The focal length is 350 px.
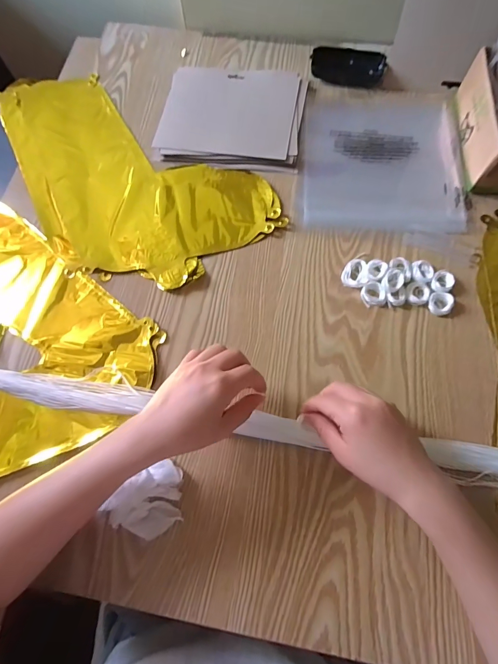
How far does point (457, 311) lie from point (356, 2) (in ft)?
1.772

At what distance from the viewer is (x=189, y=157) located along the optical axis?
1.654 ft

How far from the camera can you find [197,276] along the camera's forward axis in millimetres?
437

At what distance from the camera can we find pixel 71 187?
48.9 centimetres

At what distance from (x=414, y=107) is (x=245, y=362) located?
1.620ft

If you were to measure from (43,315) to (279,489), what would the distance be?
33.6 centimetres

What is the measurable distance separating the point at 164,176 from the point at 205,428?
14.62 inches

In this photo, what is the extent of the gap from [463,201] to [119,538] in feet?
1.842

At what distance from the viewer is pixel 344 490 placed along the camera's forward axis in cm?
35.5

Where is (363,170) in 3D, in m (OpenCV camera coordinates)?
(0.158, -0.224, 0.487)

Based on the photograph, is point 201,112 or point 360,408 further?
point 201,112

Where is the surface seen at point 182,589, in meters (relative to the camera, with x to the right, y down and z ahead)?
(-0.061, 0.235, 0.330)

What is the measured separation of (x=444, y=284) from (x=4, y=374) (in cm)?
51.1

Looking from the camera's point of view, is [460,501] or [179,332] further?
[179,332]

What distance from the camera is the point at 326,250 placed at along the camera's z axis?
447mm

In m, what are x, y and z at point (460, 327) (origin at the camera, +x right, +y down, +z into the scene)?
(0.242, -0.006, 0.410)

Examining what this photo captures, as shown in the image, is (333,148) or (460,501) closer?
(460,501)

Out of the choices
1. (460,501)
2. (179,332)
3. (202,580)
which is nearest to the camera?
(460,501)

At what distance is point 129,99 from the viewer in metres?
0.554

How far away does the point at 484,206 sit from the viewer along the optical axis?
46.3 cm

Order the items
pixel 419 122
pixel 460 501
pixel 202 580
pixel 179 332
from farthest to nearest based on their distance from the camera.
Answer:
1. pixel 419 122
2. pixel 179 332
3. pixel 202 580
4. pixel 460 501

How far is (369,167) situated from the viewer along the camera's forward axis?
490 mm

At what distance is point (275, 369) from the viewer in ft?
1.302
